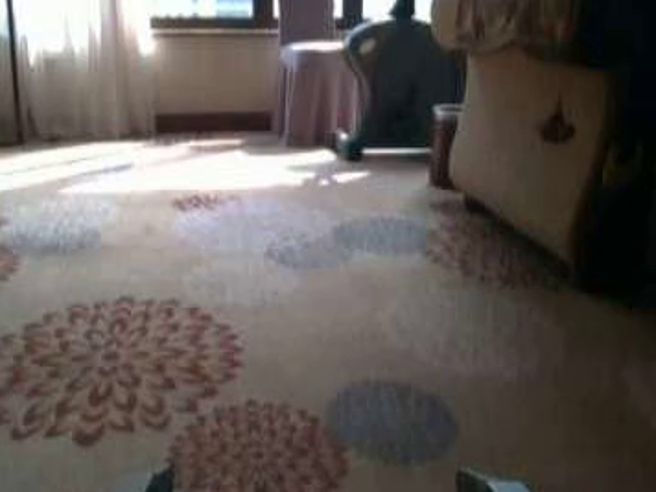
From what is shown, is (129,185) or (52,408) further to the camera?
(129,185)

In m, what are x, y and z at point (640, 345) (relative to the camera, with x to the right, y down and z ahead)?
(0.722, 0.175, 1.431)

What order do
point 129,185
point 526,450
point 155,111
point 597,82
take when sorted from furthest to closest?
point 155,111
point 129,185
point 597,82
point 526,450

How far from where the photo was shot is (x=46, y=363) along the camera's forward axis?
1.24 m

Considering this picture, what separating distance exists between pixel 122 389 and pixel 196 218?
1.05 m

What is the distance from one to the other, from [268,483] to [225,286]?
74.3 cm

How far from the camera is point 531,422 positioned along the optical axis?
1.13 m

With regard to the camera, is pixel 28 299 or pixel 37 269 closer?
pixel 28 299

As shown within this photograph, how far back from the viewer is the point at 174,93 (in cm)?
379.1

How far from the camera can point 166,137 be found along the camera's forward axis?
11.971 feet

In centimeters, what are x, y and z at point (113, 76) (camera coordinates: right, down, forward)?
(-130.4, -77.1, 356.7)

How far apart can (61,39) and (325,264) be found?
2479 mm

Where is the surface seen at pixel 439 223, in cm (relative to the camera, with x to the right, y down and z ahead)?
(40.0, -6.0, 221.3)

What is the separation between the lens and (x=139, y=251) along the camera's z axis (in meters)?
1.87

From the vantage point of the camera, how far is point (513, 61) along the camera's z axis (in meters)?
2.02

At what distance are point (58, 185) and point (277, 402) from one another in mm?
1817

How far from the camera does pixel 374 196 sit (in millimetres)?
2533

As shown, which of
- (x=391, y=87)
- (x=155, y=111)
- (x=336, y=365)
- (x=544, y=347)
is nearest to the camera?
(x=336, y=365)

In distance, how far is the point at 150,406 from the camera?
1119mm

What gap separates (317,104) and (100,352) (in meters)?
2.38

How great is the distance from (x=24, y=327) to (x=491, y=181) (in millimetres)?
1530

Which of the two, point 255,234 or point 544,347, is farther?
point 255,234

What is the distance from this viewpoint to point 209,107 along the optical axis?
3862mm
